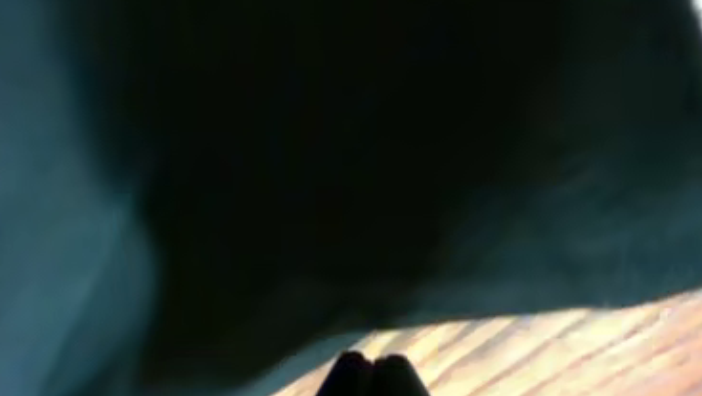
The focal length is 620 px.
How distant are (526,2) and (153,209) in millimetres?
67

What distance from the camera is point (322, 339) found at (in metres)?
0.129

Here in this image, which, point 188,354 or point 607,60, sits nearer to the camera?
point 607,60

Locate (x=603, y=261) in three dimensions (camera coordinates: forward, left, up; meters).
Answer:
(0.112, -0.046, -0.011)

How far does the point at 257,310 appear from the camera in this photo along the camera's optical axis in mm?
122

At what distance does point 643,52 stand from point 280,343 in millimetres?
87

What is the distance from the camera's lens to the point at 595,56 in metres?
0.083

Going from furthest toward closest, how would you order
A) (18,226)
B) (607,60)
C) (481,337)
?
(481,337)
(18,226)
(607,60)

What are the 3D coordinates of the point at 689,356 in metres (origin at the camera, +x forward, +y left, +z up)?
(0.133, -0.073, -0.034)

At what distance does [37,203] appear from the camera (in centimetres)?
10.3

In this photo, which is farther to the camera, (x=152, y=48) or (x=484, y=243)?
(x=484, y=243)

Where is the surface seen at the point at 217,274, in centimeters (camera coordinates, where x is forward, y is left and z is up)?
(11.5, 2.4, -1.4)

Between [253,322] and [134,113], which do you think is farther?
[253,322]

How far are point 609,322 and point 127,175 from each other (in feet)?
0.313

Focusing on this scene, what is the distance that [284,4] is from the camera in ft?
0.260

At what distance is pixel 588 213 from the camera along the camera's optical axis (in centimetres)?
10.4

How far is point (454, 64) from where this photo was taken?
0.278 feet

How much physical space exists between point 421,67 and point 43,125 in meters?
0.057

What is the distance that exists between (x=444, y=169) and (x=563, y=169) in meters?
0.019

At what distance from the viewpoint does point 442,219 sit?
105mm

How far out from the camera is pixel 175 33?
0.082m

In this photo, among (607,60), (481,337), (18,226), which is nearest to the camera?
(607,60)
